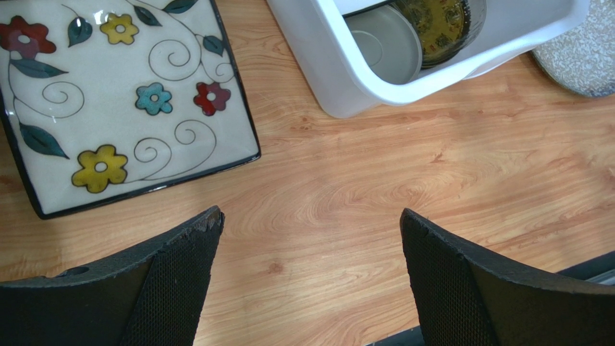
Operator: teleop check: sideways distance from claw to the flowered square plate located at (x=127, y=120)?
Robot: 18.8 centimeters left
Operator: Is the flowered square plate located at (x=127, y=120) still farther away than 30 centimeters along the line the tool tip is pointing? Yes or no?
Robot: no
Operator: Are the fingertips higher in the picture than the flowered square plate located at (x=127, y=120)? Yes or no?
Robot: no
